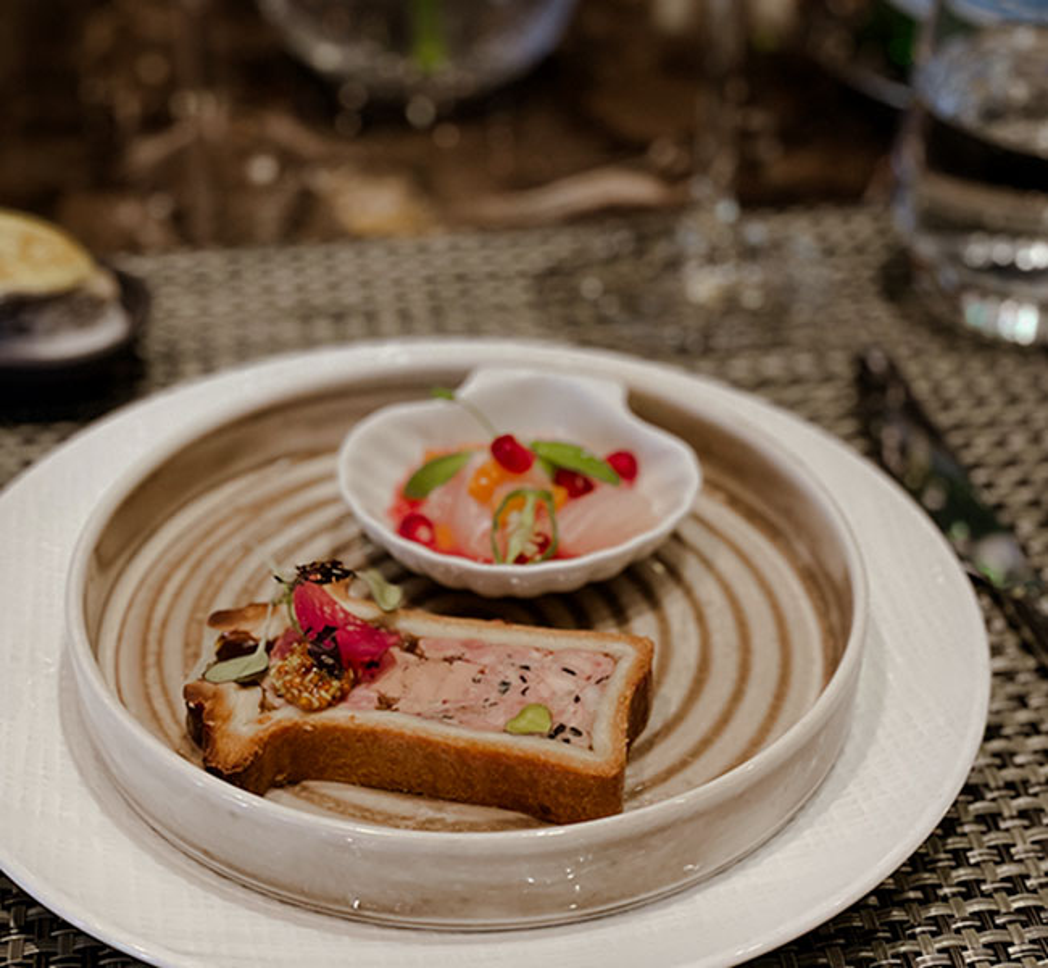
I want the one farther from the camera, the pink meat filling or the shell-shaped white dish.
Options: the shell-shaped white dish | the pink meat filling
the shell-shaped white dish
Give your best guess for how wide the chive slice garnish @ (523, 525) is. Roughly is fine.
19 millimetres
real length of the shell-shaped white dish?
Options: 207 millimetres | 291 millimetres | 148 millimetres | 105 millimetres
105 millimetres
